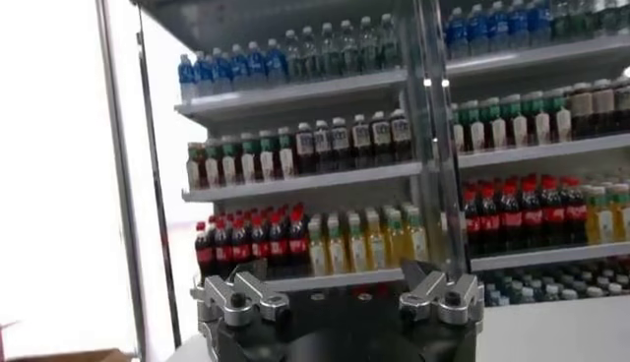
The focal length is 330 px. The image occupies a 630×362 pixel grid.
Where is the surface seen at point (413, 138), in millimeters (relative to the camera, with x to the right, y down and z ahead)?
(359, -174, 1178)

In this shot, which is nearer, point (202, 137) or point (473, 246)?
point (473, 246)

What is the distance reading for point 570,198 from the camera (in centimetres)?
110.3

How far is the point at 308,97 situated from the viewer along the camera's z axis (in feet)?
4.196

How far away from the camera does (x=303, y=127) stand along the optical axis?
121.2 centimetres

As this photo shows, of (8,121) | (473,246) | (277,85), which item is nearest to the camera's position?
(473,246)

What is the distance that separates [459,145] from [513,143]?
194 mm

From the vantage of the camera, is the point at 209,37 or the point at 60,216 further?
the point at 60,216

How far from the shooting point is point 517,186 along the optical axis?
47.31 inches

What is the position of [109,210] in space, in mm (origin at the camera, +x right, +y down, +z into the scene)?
(-1248, 144, 1961)

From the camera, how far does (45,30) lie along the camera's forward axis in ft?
6.446

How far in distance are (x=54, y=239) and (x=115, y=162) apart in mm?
648

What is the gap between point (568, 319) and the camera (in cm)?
52.6

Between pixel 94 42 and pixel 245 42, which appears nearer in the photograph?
pixel 245 42

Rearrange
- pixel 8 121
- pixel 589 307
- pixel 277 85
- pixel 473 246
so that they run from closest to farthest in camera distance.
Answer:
pixel 589 307, pixel 473 246, pixel 277 85, pixel 8 121

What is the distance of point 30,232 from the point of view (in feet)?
6.594

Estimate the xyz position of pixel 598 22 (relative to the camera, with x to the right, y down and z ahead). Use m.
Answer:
(1.019, -0.589, 1.159)

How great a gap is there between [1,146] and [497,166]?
9.271ft

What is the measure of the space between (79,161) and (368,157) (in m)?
1.814

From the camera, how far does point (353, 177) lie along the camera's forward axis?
1.156 metres

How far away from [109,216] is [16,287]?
30.38 inches

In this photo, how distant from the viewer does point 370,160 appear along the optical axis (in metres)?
1.197

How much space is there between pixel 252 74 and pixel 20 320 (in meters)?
2.182
